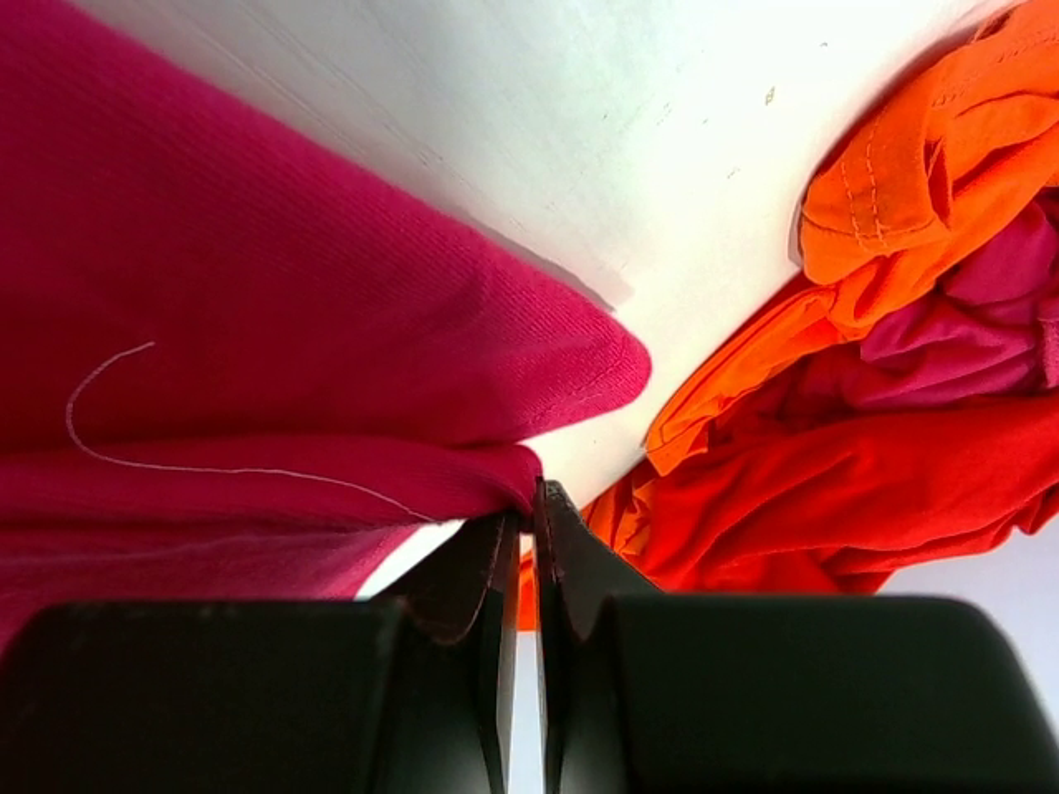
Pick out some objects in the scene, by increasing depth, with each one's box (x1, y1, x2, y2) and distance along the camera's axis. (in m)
orange garment: [586, 0, 1059, 561]; 0.193 m
red garment: [639, 392, 1059, 592]; 0.310 m

